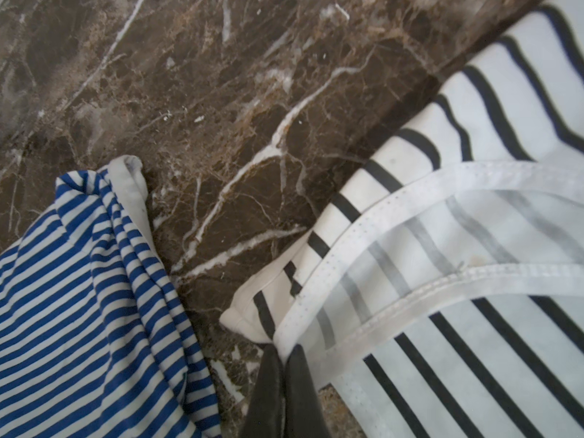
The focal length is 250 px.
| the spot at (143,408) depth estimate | 11.7 cm |
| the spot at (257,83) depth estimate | 15.0 cm |
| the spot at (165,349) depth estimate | 12.8 cm |
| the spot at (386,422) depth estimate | 11.1 cm |
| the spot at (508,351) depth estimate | 9.8 cm |
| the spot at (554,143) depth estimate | 9.3 cm |
